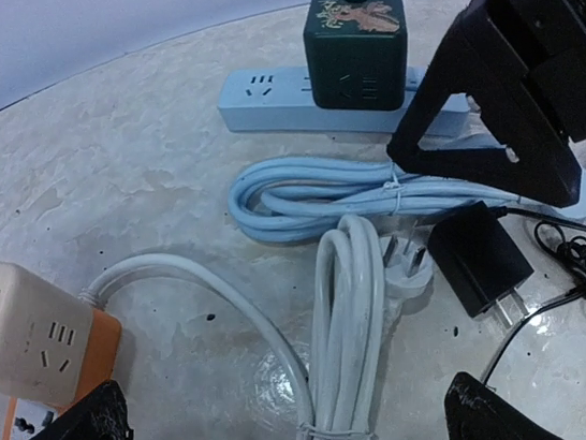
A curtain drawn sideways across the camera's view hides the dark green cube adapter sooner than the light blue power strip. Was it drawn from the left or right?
right
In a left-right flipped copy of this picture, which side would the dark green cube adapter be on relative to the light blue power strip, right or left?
left
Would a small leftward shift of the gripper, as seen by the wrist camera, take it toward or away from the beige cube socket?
toward
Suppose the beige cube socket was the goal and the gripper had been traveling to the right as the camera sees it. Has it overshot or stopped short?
overshot
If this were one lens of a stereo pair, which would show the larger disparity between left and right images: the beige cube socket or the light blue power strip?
the beige cube socket
